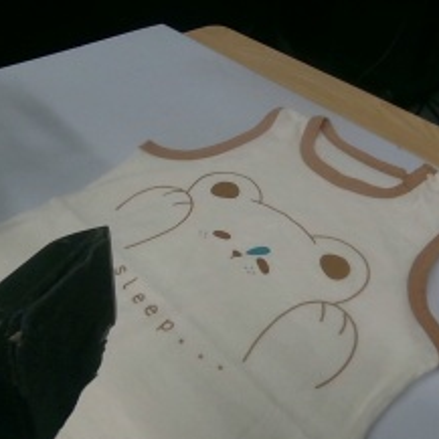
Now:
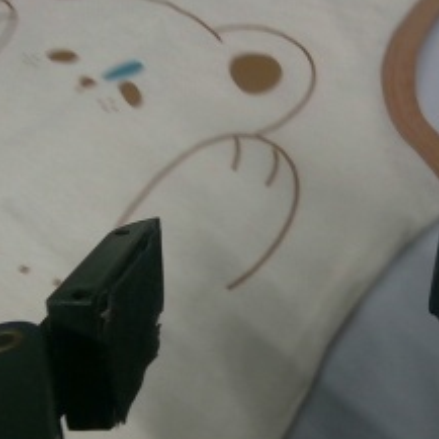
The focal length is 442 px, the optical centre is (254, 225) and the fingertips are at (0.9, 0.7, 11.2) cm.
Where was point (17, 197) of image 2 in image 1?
[196, 314]
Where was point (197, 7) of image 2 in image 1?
[302, 220]
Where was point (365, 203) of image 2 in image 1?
[393, 353]
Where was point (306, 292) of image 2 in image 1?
[358, 396]
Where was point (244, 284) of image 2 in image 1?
[324, 387]
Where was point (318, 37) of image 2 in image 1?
[373, 252]
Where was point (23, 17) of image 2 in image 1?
[198, 206]
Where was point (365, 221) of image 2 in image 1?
[392, 363]
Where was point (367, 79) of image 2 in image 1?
[398, 283]
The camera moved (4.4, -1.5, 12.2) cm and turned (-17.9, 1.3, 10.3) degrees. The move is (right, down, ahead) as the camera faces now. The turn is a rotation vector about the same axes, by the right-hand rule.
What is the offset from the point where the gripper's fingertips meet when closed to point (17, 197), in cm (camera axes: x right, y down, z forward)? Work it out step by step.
Same point in image 1: (196, 314)
Lens distortion: small
With the camera's turn undone = (196, 314) rotated by (17.9, -1.3, -10.3) degrees = (191, 185)
Shift in x = 191 - 17 = 174 px
Pixels from centre = 191 - 254 = -63 px
Depth = (focal length · move right - pixels from centre · move ahead) / shift = (442 · 4.4 - (-63) · 12.2) / 174 = (1944.8 - (-768.6)) / 174 = 2713.4 / 174 = 15.6 cm
Right of the camera = (x - centre x) · depth / focal length = (17 - 254) · 15.6 / 442 = -8.4 cm
Down from the camera = (y - centre y) · depth / focal length = (197 - 225) · 15.6 / 442 = -1.0 cm
From the fingertips = (right, down, depth) - fingertips = (-8.4, -1.0, 15.6) - (0.9, 0.7, 11.2) = (-9.3, -1.7, 4.4) cm
Is that point where the fingertips would close? no
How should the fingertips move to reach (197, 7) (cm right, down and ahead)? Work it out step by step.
Same point in image 1: (302, 220)
Lens distortion: small
With the camera's turn undone = (302, 220) rotated by (17.9, -1.3, -10.3) degrees = (280, 69)
Shift in x = 280 - 197 = 83 px
Pixels from centre = 280 - 254 = 26 px
Depth = (focal length · move right - pixels from centre · move ahead) / shift = (442 · 4.4 - 26 · 12.2) / 83 = (1944.8 - 317.2) / 83 = 1627.6 / 83 = 19.6 cm
Right of the camera = (x - centre x) · depth / focal length = (197 - 254) · 19.6 / 442 = -2.5 cm
Down from the camera = (y - centre y) · depth / focal length = (7 - 225) · 19.6 / 442 = -9.7 cm
From the fingertips = (right, down, depth) - fingertips = (-2.5, -9.7, 19.6) - (0.9, 0.7, 11.2) = (-3.4, -10.4, 8.4) cm
Is that point where the fingertips would close? no
